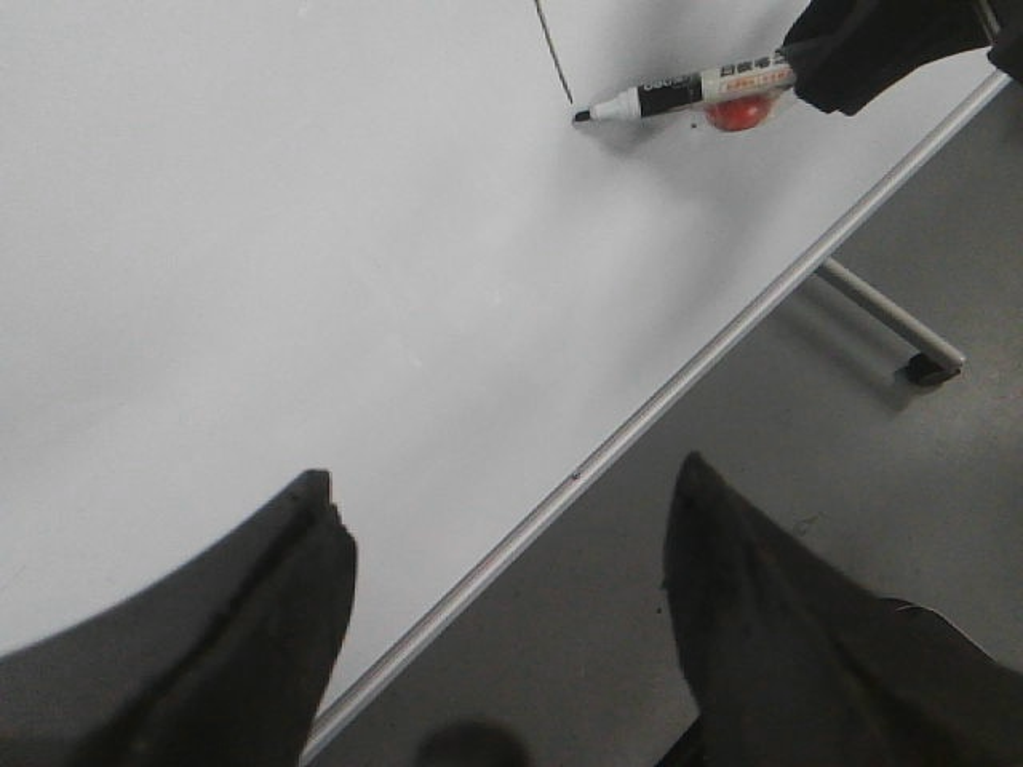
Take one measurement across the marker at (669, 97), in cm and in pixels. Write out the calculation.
Actual size ≈ 9.7 cm
Opposite edges: (574, 122), (791, 67)
Size in pixels = √((791 − 574)² + (122 − 67)²) = 224 px
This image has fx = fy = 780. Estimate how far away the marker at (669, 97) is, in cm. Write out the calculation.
Distance = focal length × actual size ÷ size in pixels = 780 × 9.7 ÷ 224 = 33.8 cm
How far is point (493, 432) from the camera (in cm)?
41.0
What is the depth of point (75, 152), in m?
0.261
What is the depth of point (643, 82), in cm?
38.9
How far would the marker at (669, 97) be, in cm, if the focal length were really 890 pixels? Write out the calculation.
Distance = focal length × actual size ÷ size in pixels = 890 × 9.7 ÷ 224 = 38.5 cm
